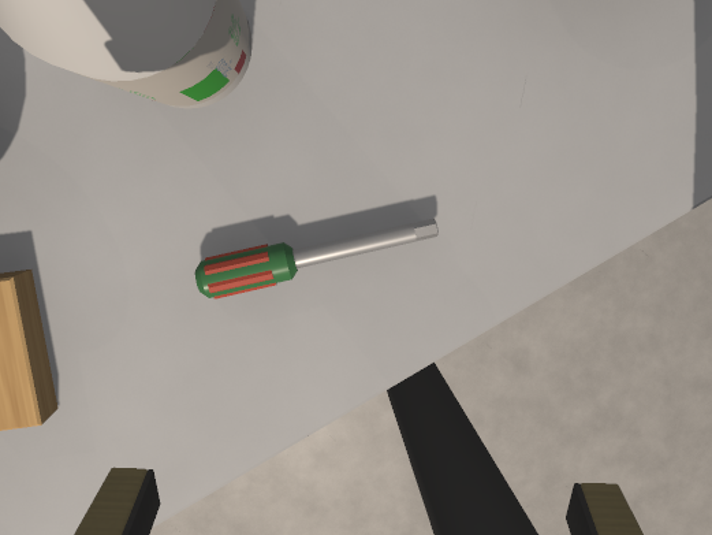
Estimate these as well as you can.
Q1. What's the depth to the screwdriver seen at 287,259?
Options: 26 cm | 58 cm | 39 cm | 17 cm
A1. 26 cm

Q2. depth check: the surface at 74,108 vs the surface at 167,88, which is farther
Options: the surface at 74,108 | the surface at 167,88
A2. the surface at 74,108

Q3. Measure the straight-line distance from the screwdriver seen at 287,259 to the surface at 167,88.
Options: 15 cm | 9 cm | 5 cm
A3. 9 cm

Q4. How much is the distance from the surface at 648,277 to the surface at 421,84?
Options: 114 cm | 65 cm
A4. 114 cm

Q5. Say which is more distant from the camera: the surface at 648,277 or the surface at 38,515.
Options: the surface at 38,515 | the surface at 648,277
A5. the surface at 648,277

Q6. Distance, the surface at 653,478 to the surface at 41,112?
Options: 141 cm | 294 cm
A6. 141 cm

